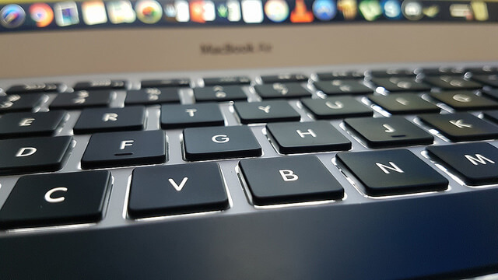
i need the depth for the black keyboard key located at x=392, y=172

88 mm.

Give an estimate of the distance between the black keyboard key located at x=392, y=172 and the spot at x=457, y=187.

11 mm.

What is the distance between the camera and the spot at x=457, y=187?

87 mm.

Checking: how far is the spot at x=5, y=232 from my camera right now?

74 mm.

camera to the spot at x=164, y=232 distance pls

74 mm.

